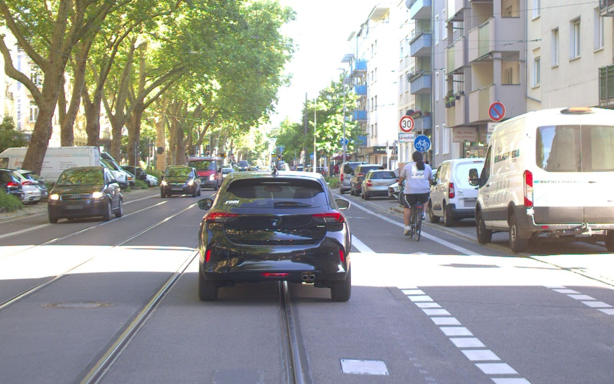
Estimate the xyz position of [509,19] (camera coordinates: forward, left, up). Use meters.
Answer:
(50.99, -8.47, 7.17)

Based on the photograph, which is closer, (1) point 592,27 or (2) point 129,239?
(2) point 129,239

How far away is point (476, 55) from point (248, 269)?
4731 cm

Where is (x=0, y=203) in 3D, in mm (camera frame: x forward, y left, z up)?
(40246, 10113, -369)

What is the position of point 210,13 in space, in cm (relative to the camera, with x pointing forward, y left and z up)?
(7024, 557, 1023)

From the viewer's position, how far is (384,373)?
361 inches

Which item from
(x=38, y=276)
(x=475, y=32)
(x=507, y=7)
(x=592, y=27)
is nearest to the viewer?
(x=38, y=276)

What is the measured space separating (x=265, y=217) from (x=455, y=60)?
2448 inches

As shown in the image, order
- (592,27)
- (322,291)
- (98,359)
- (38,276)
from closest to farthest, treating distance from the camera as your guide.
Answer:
(98,359)
(322,291)
(38,276)
(592,27)

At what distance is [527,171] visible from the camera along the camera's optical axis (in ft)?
85.2

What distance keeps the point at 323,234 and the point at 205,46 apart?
203 feet

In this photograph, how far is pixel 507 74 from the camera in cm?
5106

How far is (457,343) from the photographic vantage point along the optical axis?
1081 centimetres

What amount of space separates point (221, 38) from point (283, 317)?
59070 mm

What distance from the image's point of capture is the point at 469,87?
68.1 metres

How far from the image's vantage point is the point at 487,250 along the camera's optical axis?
75.7ft

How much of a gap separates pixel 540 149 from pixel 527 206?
1094 millimetres

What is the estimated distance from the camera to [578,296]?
47.9 ft

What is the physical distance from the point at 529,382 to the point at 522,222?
532 inches

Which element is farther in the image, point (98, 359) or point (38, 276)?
point (38, 276)

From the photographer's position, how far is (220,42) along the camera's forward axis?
71138mm

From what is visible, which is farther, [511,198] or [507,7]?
[507,7]

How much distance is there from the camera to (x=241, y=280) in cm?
1270
